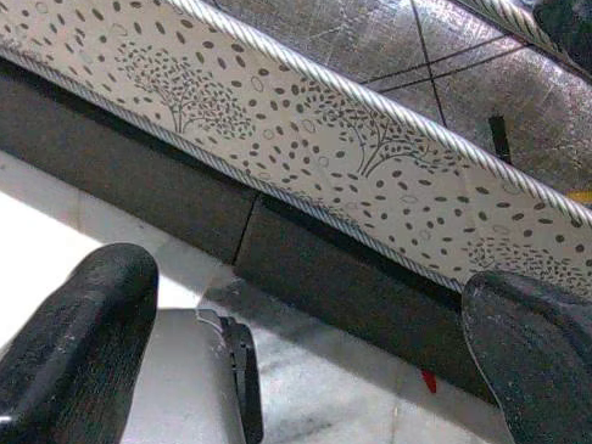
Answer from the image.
<question>depth of the spot at column 523, row 377
I need it in centimetres.</question>
<answer>7.9</answer>
<question>depth of the spot at column 385, row 35
I need it in centimetres.</question>
<answer>25.6</answer>
<question>depth of the spot at column 510, row 383
I need it in centimetres.</question>
<answer>8.4</answer>
<question>depth of the spot at column 439, row 404
I need it in centimetres.</question>
<answer>56.3</answer>
<question>depth of the spot at column 408, row 116
I need it in centimetres.</question>
<answer>28.1</answer>
<question>depth of the spot at column 218, row 265
I need it in centimetres.</question>
<answer>56.1</answer>
<question>Straight-line distance, the spot at column 115, row 312 to the spot at column 510, row 383, in centimetres?</question>
<answer>6.7</answer>
<question>How far off is the spot at column 408, row 116 from the spot at column 439, row 404, in centimetres?</question>
<answer>40.5</answer>
